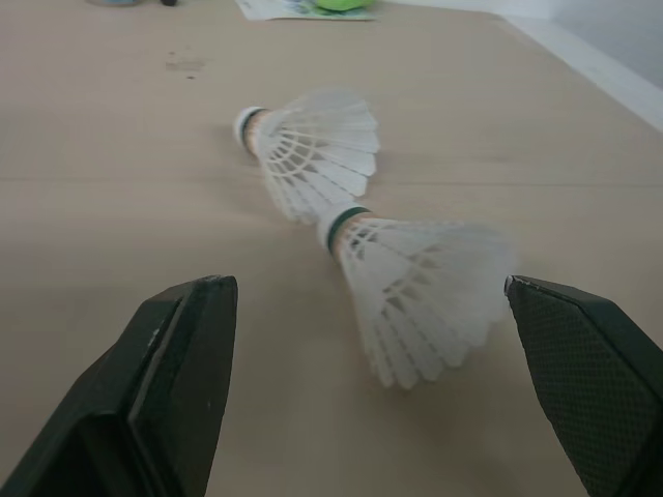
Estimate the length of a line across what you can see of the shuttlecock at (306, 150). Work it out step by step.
True span ≈ 5.7 cm
Edges: (264, 174), (370, 115)
Span in pixels = √((370 - 264)² + (174 - 115)²) = 121 px
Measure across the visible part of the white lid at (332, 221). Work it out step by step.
True span ≈ 1.9 cm
Edges: (318, 238), (350, 202)
Span in pixels = √((350 - 318)² + (238 - 202)²) = 48 px
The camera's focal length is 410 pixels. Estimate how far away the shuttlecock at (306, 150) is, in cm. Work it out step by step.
Depth = focal length · true span / span in pixels = 410 · 5.7 / 121 = 19.3 cm
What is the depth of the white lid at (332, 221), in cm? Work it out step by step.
Depth = focal length · true span / span in pixels = 410 · 1.9 / 48 = 16.2 cm
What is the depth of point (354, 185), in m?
0.19
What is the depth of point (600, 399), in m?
0.07
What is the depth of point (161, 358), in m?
0.06
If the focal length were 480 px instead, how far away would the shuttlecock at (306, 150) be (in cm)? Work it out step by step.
Depth = focal length · true span / span in pixels = 480 · 5.7 / 121 = 22.6 cm
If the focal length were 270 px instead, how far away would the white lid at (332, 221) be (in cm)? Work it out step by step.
Depth = focal length · true span / span in pixels = 270 · 1.9 / 48 = 10.7 cm
